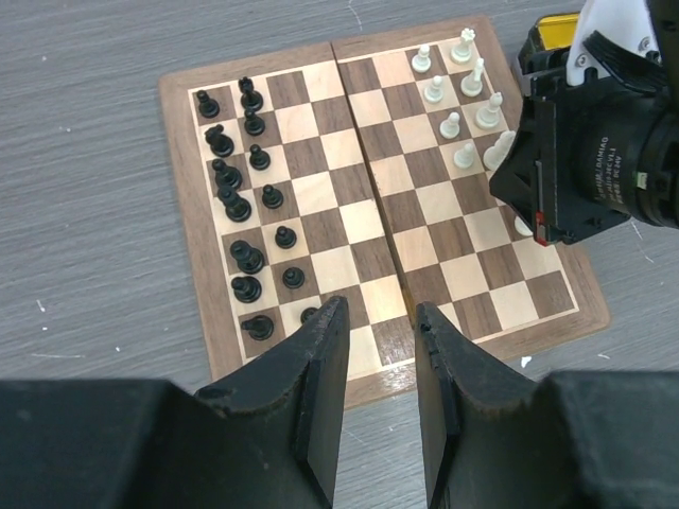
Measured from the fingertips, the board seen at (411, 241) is 20 cm away.
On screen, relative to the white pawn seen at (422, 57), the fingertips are lower.
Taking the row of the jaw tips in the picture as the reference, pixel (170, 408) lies below it.
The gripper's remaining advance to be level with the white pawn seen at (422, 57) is 28 cm.
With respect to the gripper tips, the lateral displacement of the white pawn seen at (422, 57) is 3 cm to the right.
